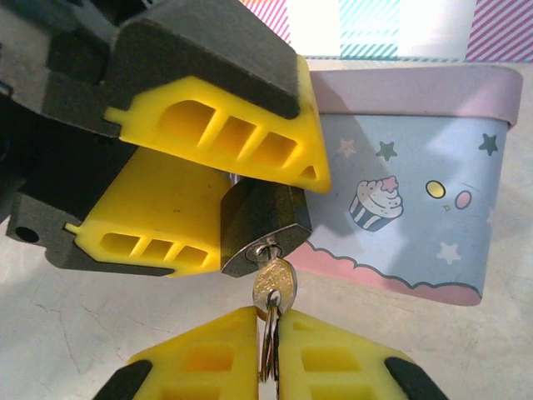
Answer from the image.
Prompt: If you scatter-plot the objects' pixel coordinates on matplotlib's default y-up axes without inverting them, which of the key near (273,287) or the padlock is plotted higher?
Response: the key

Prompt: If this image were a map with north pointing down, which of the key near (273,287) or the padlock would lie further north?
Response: the key

